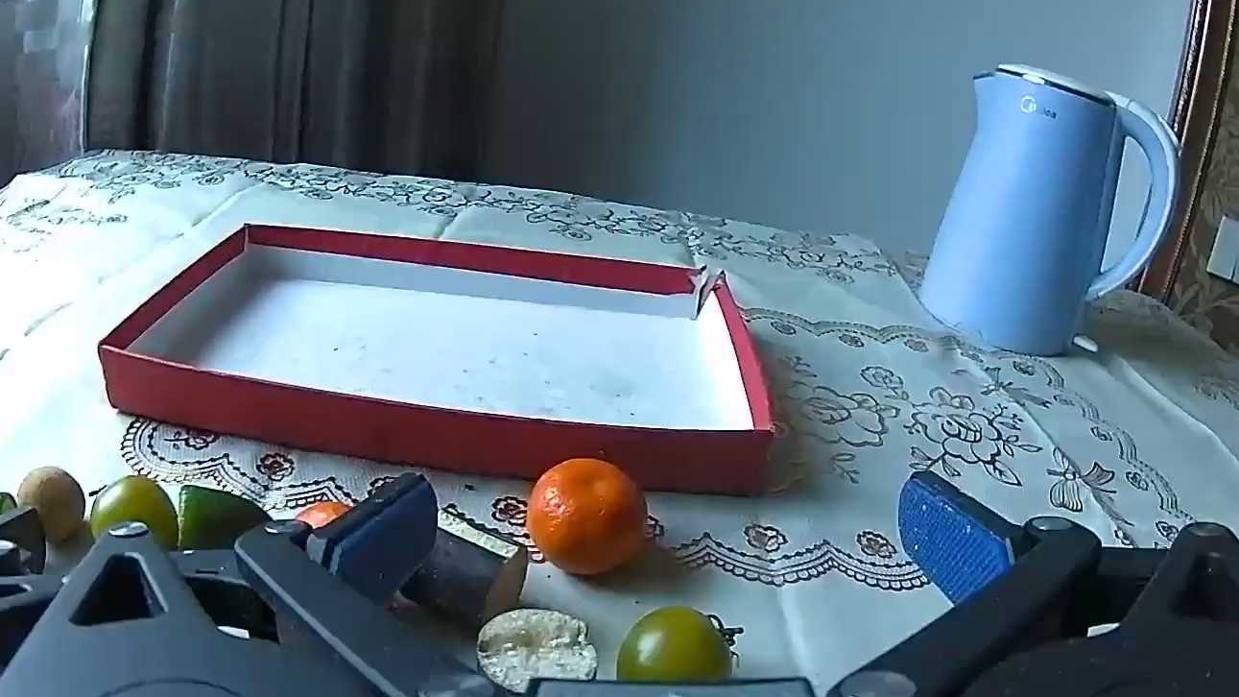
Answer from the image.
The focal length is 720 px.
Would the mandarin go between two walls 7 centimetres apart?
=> Yes.
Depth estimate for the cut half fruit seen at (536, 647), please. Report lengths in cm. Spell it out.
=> Eighteen centimetres.
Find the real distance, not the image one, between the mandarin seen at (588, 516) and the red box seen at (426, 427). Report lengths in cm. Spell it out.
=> Eight centimetres.
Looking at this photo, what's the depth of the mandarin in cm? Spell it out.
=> Twenty-four centimetres.
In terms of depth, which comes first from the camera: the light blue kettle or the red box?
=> The red box.
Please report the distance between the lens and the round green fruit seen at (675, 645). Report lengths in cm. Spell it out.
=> Nineteen centimetres.
